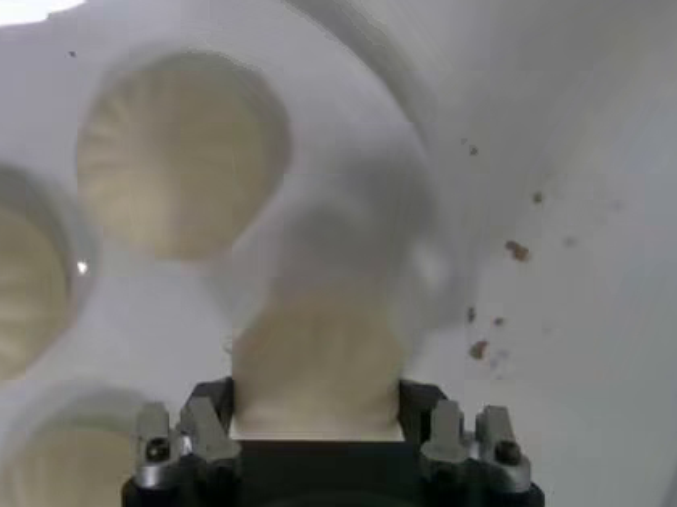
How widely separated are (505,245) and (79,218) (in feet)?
0.689

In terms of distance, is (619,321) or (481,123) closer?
(481,123)

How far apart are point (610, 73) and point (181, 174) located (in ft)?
0.731

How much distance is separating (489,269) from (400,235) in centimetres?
6.3

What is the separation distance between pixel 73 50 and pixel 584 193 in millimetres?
256

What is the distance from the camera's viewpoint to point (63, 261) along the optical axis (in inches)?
8.94

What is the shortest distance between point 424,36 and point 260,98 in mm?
89

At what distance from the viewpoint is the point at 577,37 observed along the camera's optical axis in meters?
0.282

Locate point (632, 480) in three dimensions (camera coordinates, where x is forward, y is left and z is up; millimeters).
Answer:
(326, -172, -134)

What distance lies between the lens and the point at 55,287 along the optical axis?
22.1 centimetres

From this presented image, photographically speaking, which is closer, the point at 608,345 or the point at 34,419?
the point at 34,419

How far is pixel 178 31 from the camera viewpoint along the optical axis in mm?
216

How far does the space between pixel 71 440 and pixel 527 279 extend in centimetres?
23.9

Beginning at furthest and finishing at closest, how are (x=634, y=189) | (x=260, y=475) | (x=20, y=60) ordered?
(x=634, y=189)
(x=20, y=60)
(x=260, y=475)

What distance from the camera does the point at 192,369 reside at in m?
0.250

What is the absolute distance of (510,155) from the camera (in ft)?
0.924

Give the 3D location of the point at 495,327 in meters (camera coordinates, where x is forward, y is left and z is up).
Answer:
(0.292, -0.083, -0.040)

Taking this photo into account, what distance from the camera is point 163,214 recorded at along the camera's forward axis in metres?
0.229

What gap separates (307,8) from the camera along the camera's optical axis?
0.813 ft

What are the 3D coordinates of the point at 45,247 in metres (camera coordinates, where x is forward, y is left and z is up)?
(0.219, 0.126, 0.003)

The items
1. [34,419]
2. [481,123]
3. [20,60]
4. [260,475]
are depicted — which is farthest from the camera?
[481,123]

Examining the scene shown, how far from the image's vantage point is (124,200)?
0.225m

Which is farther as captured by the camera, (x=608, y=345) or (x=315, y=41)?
(x=608, y=345)
